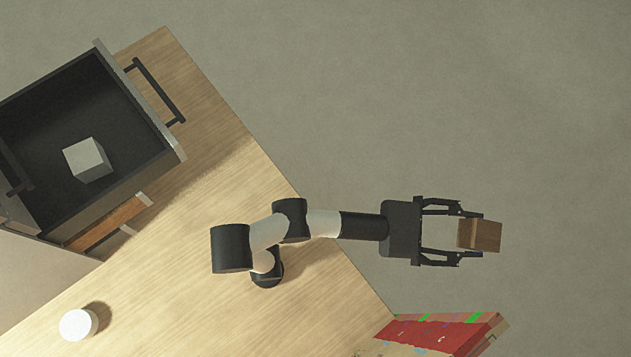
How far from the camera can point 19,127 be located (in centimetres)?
81.4

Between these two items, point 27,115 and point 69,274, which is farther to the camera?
point 69,274

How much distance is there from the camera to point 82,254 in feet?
2.742

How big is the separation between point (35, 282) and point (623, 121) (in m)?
2.139

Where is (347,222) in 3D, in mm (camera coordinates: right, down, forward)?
(46, 64, 680)

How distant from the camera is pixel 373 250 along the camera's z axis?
5.610 ft

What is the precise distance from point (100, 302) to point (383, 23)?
61.73 inches

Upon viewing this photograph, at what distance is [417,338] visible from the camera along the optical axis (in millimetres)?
686

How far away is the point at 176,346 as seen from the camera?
909 millimetres

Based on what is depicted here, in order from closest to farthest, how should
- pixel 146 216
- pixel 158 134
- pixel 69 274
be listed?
pixel 158 134
pixel 69 274
pixel 146 216

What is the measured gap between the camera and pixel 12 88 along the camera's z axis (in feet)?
5.819

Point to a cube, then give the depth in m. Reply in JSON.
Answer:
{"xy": [479, 235], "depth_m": 0.746}

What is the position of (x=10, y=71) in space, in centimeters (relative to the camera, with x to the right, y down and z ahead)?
(-116.8, -41.1, 179.2)

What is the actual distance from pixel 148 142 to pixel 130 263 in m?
0.276

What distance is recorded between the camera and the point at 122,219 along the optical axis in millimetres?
853

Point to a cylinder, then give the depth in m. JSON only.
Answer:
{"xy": [78, 325], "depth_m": 0.871}

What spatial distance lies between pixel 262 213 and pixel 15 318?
496 mm

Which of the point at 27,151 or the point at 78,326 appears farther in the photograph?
the point at 78,326

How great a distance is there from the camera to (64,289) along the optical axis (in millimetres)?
915
